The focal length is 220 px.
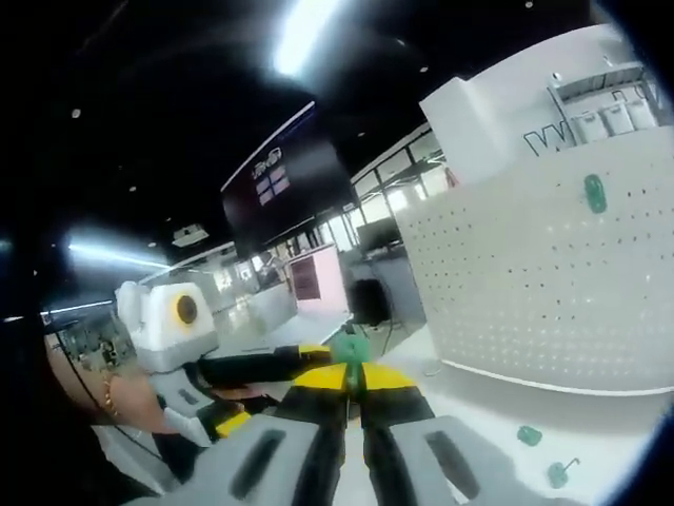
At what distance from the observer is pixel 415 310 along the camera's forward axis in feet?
8.53

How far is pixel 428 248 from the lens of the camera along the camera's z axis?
40.1cm

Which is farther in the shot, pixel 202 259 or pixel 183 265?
pixel 202 259

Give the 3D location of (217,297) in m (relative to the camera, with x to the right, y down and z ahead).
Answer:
(-3.380, 0.984, 4.866)

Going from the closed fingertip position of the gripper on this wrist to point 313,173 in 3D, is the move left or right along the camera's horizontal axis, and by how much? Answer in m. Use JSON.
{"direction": "left", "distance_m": 0.115}

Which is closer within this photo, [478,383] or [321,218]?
[478,383]

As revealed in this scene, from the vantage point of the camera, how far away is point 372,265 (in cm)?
283.2

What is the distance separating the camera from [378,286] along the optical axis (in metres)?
2.62

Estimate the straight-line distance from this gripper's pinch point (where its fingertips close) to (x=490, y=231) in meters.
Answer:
0.26

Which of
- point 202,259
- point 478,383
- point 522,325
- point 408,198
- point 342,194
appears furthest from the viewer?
point 202,259

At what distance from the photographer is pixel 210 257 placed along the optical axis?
4.97 metres

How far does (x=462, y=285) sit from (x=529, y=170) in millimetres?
226

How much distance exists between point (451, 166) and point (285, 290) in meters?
3.38

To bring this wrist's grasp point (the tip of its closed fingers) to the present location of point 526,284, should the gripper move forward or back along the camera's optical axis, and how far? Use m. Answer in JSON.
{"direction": "forward", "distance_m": 0.120}

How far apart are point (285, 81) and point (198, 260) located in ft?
15.87

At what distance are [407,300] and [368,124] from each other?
2611 millimetres

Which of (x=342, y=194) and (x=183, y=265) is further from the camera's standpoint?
(x=183, y=265)

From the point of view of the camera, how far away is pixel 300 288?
34.75 inches

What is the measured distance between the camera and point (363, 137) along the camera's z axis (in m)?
3.36

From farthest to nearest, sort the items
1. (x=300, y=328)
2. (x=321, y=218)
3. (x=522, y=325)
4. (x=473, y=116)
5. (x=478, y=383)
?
(x=473, y=116) → (x=300, y=328) → (x=321, y=218) → (x=478, y=383) → (x=522, y=325)

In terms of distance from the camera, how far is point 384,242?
2.91 metres

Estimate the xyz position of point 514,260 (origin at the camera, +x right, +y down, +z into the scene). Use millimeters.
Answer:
(233, 3, 257)

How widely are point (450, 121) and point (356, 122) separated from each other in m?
1.36

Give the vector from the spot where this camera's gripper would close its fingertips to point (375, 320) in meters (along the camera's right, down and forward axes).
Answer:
(0.285, 0.697, 2.500)

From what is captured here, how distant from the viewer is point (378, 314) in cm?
261.0

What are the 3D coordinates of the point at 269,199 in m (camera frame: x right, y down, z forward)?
(-0.273, -0.197, 0.691)

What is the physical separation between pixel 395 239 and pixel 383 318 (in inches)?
39.91
